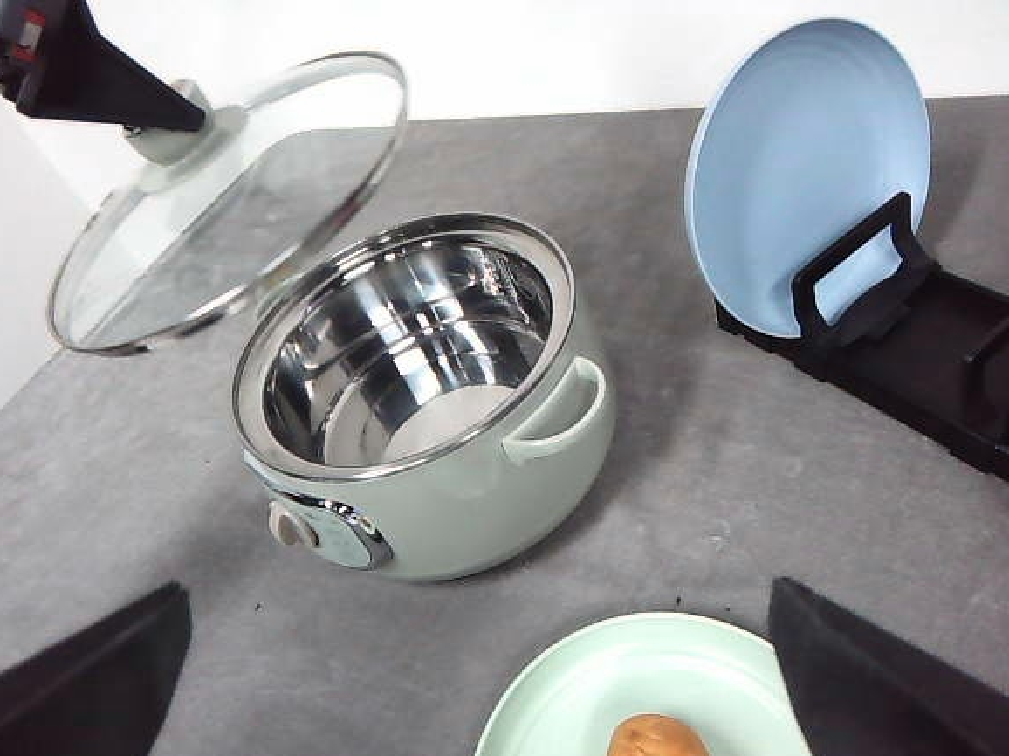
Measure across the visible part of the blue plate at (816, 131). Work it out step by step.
Real size ≈ 18.9 cm
Opposite edges: (700, 264), (910, 70)
Size in the image = √((910 - 700)² + (264 - 70)²) = 286 px
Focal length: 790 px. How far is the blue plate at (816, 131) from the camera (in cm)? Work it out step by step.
Distance = focal length × real size / size in the image = 790 × 18.9 / 286 = 52.2 cm
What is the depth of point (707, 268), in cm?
50.5
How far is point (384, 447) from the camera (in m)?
0.60
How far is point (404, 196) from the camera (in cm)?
88.0
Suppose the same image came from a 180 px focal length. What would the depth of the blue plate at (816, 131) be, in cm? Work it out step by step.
Distance = focal length × real size / size in the image = 180 × 18.9 / 286 = 11.9 cm
